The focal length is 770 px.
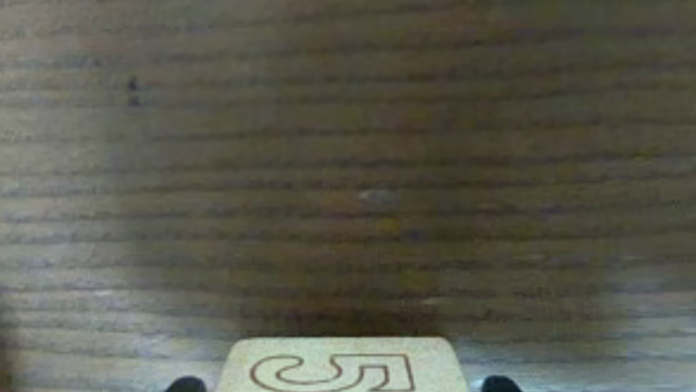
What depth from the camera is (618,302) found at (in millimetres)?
109

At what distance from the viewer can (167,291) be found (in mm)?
118

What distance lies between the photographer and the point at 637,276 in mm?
109

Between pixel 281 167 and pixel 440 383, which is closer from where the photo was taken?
pixel 440 383

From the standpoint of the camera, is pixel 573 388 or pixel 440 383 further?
pixel 573 388

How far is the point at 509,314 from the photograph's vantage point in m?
0.11

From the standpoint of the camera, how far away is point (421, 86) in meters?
0.11

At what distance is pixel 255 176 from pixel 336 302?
0.072 feet

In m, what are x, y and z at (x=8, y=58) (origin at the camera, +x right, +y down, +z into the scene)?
(-0.052, -0.021, 0.115)

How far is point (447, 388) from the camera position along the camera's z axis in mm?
87

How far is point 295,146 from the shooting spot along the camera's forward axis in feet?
0.36

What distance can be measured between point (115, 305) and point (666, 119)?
85 millimetres

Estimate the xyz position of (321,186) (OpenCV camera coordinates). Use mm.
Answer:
(-4, -1, 112)

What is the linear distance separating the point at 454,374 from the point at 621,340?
32mm

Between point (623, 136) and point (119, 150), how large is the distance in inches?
2.85

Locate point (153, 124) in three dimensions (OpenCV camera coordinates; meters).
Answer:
(-0.029, -0.011, 0.114)

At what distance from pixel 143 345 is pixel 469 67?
0.07m

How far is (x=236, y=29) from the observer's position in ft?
0.36

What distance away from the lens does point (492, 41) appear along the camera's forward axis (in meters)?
0.11

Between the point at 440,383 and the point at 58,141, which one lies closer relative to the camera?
the point at 440,383
